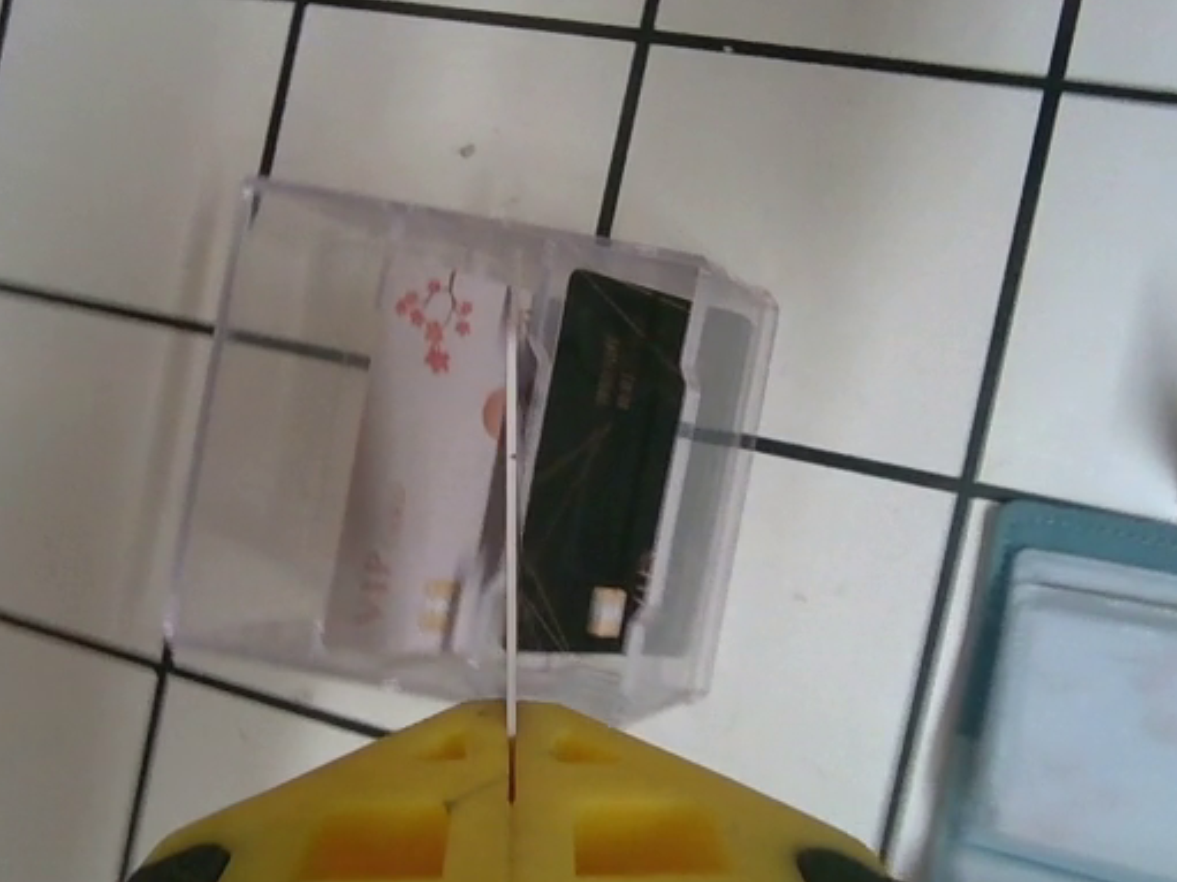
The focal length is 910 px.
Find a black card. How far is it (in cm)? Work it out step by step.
Location: (602, 461)
Endpoints: (568, 652), (637, 283)
Apparent size = √((637 − 568)² + (652 − 283)²) = 375 px
Real size ≈ 8.3 cm
Depth = focal length × real size / apparent size = 910 × 8.3 / 375 = 20.1 cm
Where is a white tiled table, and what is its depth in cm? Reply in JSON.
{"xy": [844, 231], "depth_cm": 22.8}
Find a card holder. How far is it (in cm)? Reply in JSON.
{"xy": [1109, 726], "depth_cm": 20.3}
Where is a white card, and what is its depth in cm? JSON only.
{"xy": [418, 450], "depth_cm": 20.0}
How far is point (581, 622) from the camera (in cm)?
20.1
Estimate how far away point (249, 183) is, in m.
0.264
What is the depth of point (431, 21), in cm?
25.3
